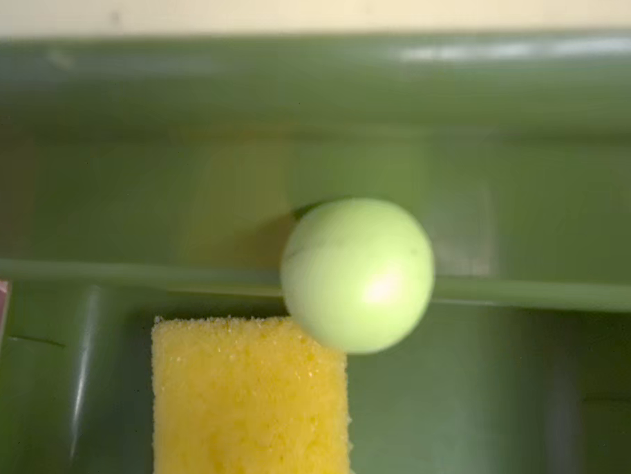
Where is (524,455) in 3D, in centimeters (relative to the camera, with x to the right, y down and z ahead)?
(7.1, 7.2, 17.5)

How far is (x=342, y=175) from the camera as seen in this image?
6.7 centimetres

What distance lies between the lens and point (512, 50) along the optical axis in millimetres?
52

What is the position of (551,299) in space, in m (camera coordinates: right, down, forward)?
(0.050, 0.013, 0.112)

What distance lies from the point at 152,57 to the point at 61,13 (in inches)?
0.45

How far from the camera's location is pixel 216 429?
14.1 cm

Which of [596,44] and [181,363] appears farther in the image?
[181,363]

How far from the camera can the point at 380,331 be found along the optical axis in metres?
0.071

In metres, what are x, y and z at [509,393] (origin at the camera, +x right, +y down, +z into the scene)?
(0.068, 0.054, 0.182)

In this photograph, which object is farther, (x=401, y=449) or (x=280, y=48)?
(x=401, y=449)

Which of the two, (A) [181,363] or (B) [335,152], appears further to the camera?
(A) [181,363]

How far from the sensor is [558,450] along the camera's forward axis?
0.561ft

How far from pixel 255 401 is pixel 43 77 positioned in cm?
11.8

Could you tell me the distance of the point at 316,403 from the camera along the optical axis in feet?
0.487

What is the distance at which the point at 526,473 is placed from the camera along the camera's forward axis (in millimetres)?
173

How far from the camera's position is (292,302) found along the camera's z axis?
0.240 feet

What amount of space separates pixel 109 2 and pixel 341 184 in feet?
0.122

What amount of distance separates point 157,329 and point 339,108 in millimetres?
118

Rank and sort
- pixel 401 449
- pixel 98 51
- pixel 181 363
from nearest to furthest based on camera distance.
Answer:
pixel 98 51, pixel 181 363, pixel 401 449

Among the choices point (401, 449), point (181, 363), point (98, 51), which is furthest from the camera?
point (401, 449)

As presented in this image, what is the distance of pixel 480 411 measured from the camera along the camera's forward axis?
0.181m

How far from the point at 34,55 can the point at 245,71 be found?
0.92 inches
